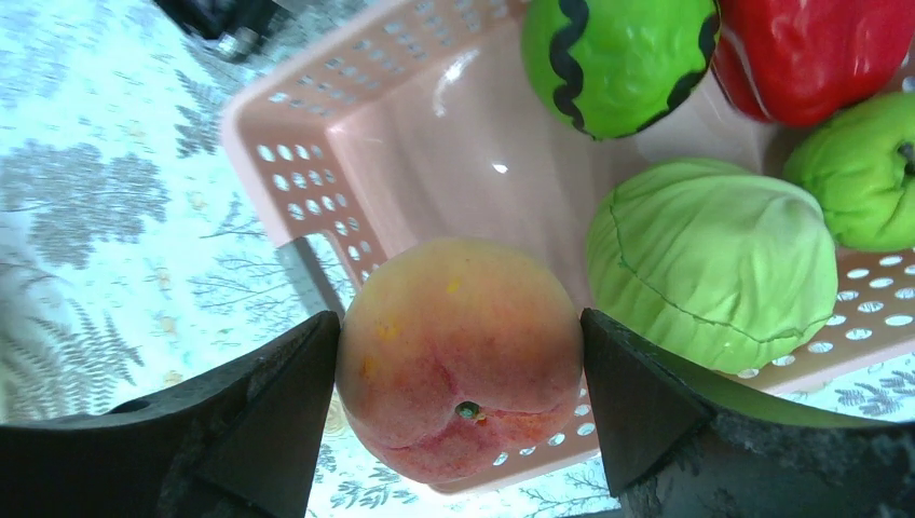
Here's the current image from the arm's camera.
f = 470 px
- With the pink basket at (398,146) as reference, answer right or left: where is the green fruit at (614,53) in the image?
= right
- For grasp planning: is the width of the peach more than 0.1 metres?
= No.
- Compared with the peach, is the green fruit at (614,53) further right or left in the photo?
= right
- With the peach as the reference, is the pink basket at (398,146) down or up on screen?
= up
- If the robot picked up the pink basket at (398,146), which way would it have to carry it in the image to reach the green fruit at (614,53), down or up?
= up
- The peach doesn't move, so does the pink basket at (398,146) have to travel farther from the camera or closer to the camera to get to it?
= closer
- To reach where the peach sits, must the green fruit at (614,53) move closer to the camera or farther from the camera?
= closer
